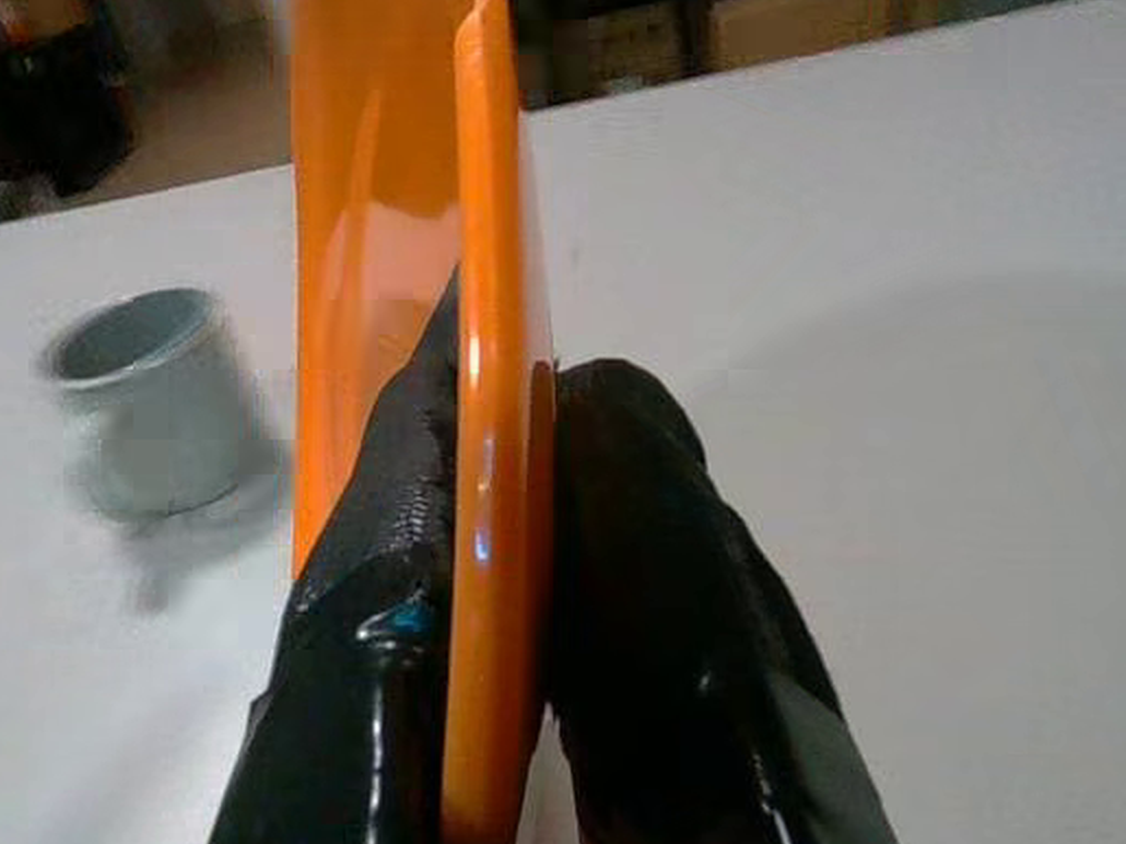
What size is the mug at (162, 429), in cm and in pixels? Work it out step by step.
Physical size ~ 10.2 cm
Opposite edges: (119, 301), (189, 509)
Size in pixels = sqrt((189 - 119)**2 + (509 - 301)**2) = 219 px
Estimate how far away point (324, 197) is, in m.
0.21
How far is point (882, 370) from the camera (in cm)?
35.8
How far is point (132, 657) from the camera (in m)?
0.33
